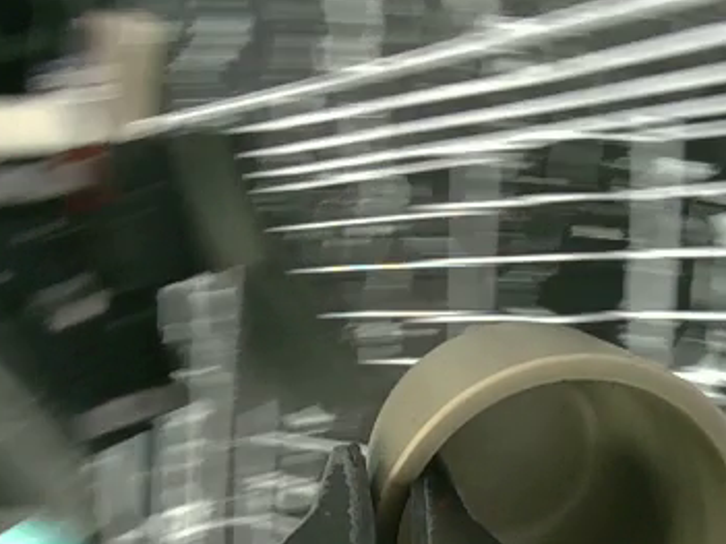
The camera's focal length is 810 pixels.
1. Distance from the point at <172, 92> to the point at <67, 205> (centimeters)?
53.4 centimeters.
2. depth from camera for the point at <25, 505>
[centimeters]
20.1 centimeters.
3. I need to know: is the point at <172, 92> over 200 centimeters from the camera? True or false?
False.
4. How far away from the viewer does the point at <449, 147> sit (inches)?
21.2 inches.
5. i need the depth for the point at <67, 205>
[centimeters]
25.9 centimeters.
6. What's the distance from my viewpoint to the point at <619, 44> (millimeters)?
468 millimeters.
